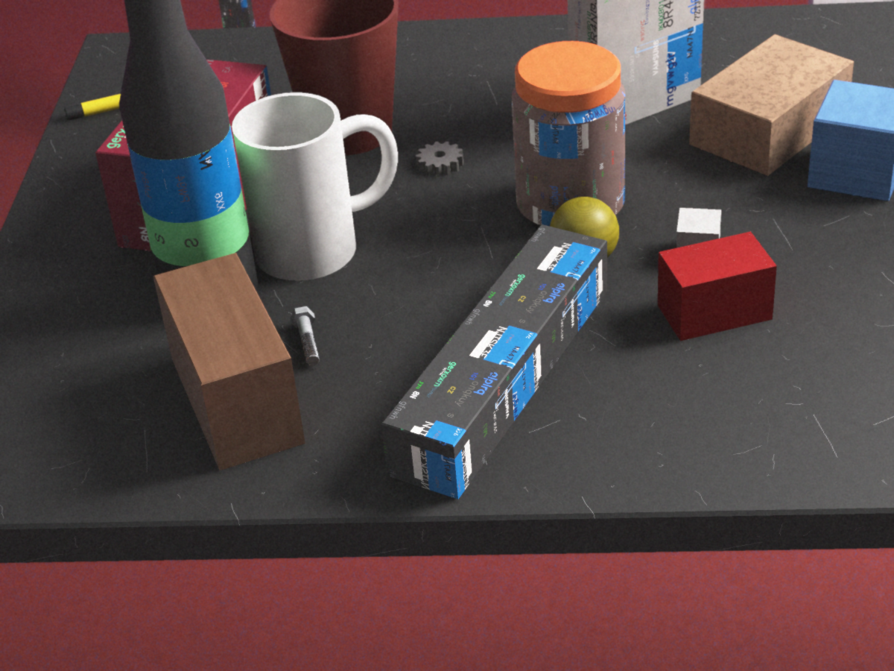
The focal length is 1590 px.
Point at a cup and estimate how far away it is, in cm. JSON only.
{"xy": [341, 60], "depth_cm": 104.7}
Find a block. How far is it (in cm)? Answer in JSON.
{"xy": [716, 285], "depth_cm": 90.8}
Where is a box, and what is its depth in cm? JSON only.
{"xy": [495, 361], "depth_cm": 86.3}
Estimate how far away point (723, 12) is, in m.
1.229
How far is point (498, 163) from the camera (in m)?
1.085
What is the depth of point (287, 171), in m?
0.946
